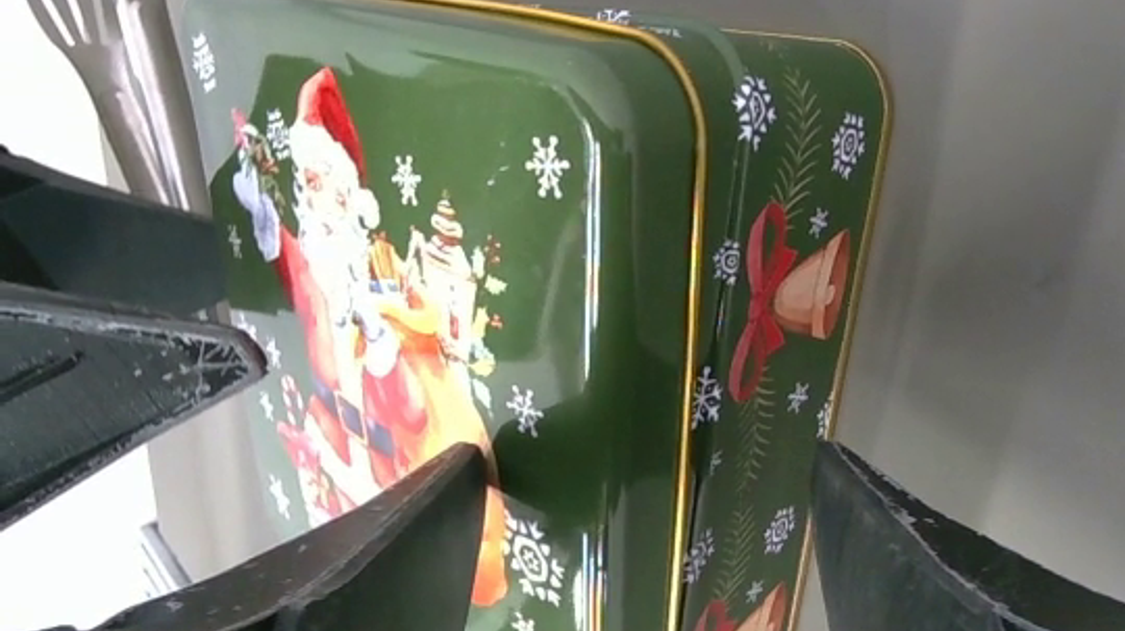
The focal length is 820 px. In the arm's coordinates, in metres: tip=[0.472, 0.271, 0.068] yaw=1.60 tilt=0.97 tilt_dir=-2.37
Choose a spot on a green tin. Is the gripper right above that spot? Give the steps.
Green tin: at (563, 242)
Where the gripper would land: (646, 459)
Offset right in the image ≈ 0.008 m (as if seen from straight overhead; perspective puts the point's pixel left of the landing spot)
Offset up in the image ≈ 0.042 m
Image right, in the arm's axes = (cos(yaw), sin(yaw)) = (cos(1.60), sin(1.60)) = (-0.029, 1.000)
Image up, in the arm's axes = (-sin(yaw), cos(yaw)) = (-1.000, -0.029)
Move = offset right * image right + offset up * image up = 0.008 * (-0.029, 1.000) + 0.042 * (-1.000, -0.029) = (-0.042, 0.007) m
Target = tip + move = (0.472, 0.271) + (-0.042, 0.007) = (0.430, 0.278) m
Distance to move = sqrt((-0.042)^2 + 0.007^2) = 0.043 m
Lined up (within 0.02 m)? 0.043 >= 0.02, so no
